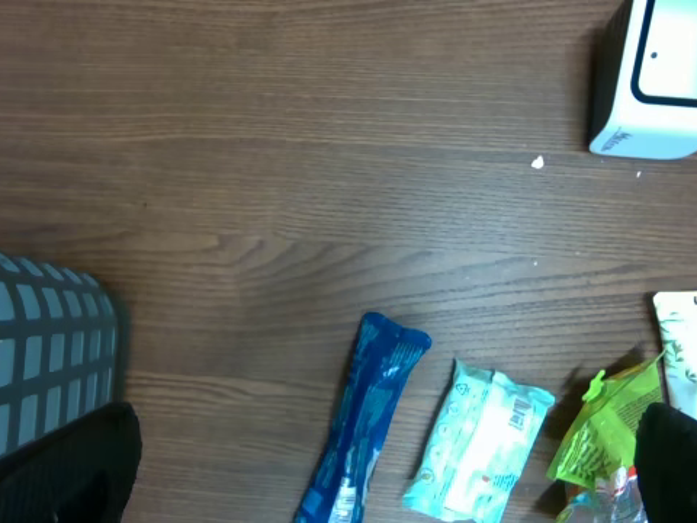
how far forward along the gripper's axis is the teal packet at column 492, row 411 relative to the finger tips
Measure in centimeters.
About 21.4 cm
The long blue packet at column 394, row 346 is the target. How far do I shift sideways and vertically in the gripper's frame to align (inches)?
Right by 0.4 in; down by 6.0 in
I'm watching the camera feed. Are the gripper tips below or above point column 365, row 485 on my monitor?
Above
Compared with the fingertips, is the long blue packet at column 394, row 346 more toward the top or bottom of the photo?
Top
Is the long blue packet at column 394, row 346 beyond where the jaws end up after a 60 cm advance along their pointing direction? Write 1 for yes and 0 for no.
0
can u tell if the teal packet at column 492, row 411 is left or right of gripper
Right
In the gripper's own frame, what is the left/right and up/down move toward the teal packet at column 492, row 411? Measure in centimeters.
Right by 8.9 cm; down by 19.9 cm
